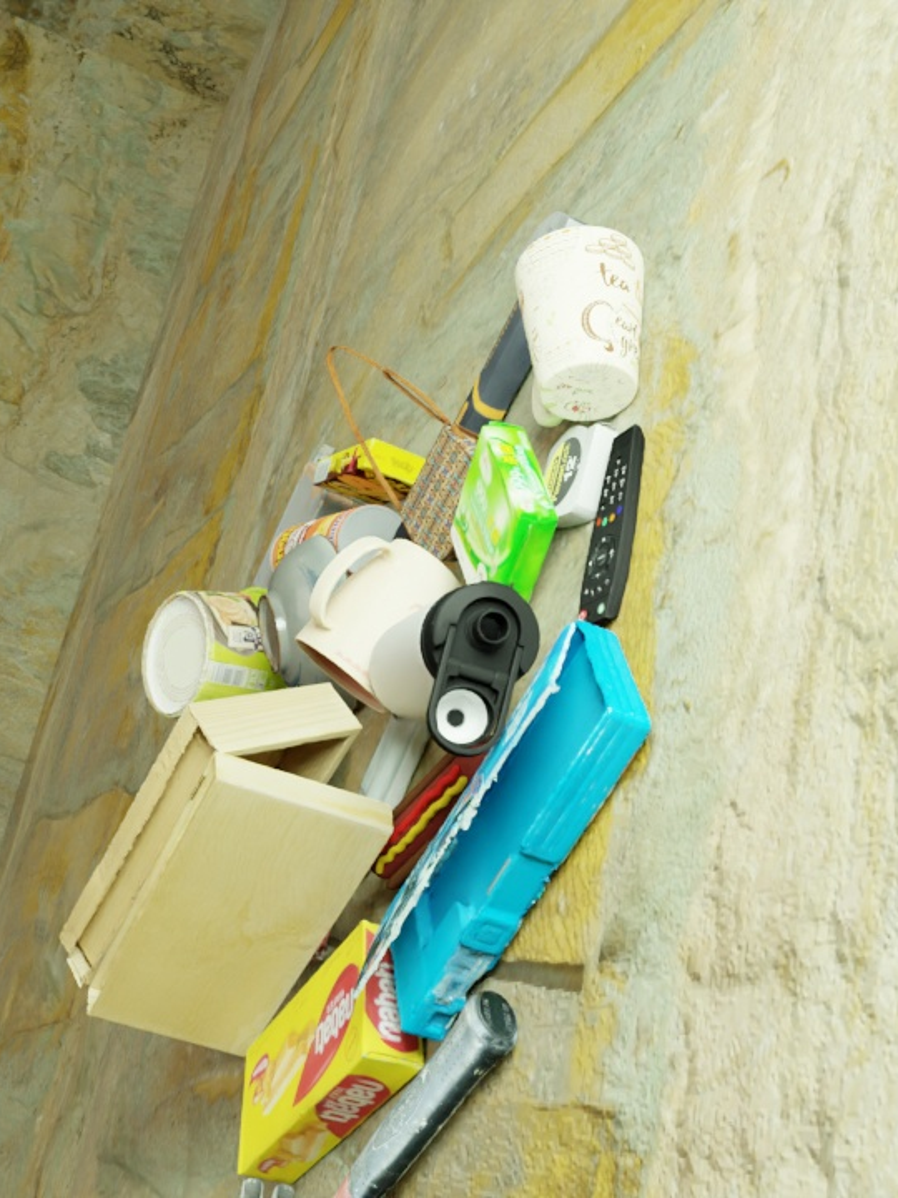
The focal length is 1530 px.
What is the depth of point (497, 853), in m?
0.812
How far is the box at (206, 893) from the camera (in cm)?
103.0
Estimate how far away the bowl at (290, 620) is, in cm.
123.4
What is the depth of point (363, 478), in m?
1.278
